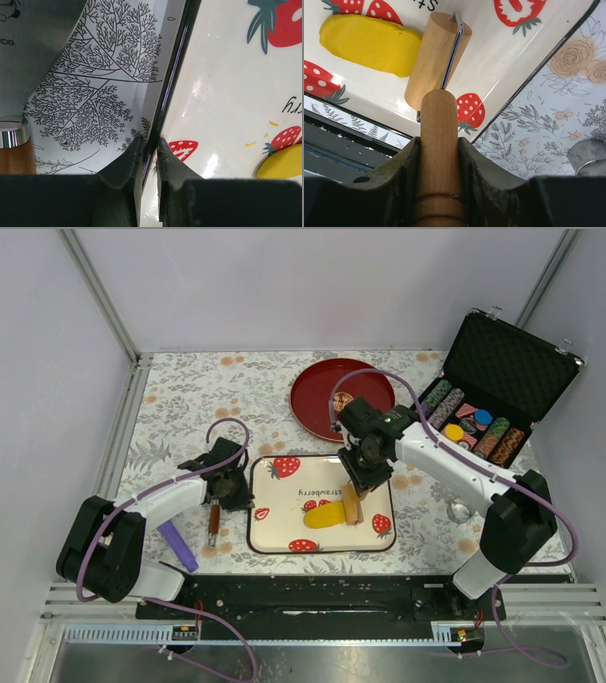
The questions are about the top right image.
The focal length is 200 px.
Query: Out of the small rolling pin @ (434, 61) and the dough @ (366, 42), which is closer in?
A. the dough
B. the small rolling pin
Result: B
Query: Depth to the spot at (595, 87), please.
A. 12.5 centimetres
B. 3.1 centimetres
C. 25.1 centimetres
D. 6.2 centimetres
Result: C
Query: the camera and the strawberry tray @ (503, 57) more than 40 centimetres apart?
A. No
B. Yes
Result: A
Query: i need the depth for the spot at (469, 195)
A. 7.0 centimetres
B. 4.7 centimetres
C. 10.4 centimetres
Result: C
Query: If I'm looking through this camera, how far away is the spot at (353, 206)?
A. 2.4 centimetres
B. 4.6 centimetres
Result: B
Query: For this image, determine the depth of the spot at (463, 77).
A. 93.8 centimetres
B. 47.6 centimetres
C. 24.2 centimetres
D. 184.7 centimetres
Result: C
